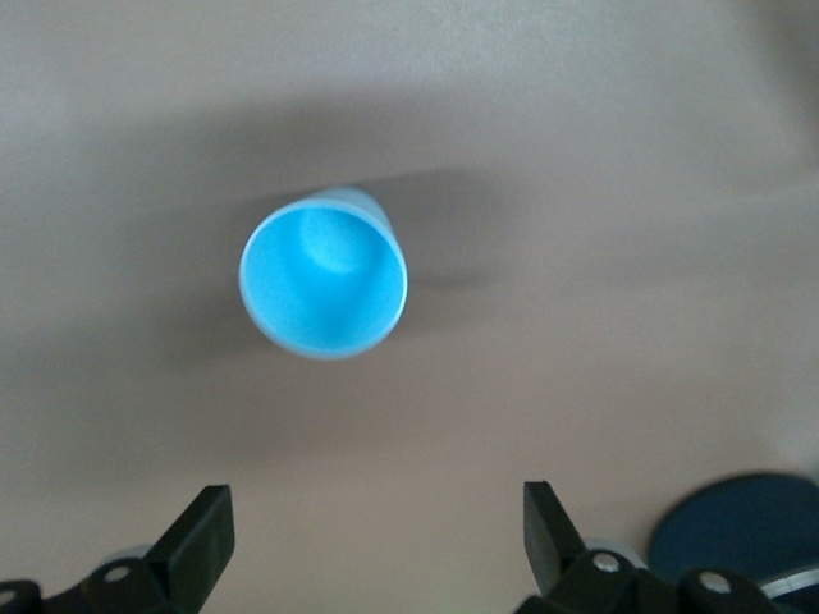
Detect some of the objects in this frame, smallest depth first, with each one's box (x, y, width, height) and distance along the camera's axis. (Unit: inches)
blue plastic cup: [239, 187, 169, 172]; 12.0 in
dark blue round object: [648, 473, 171, 110]; 14.1 in

